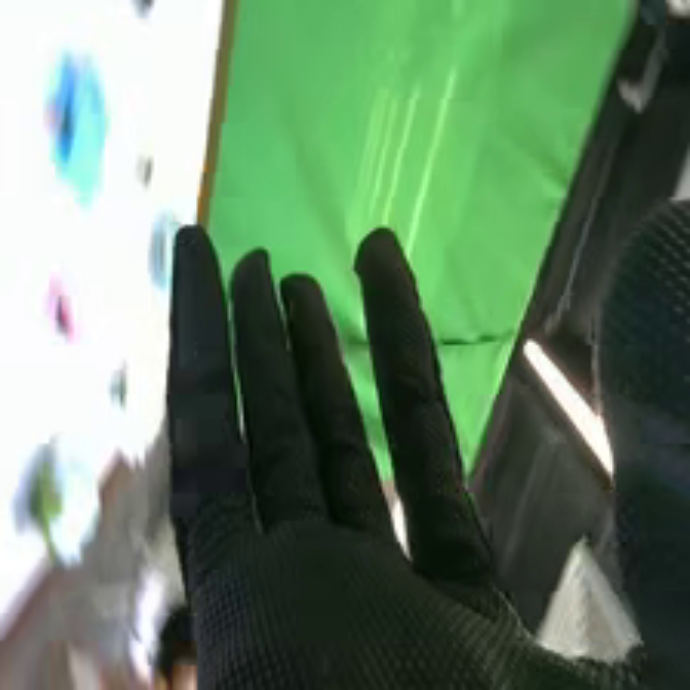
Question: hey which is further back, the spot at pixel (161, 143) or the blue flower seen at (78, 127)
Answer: The spot at pixel (161, 143), by depth.

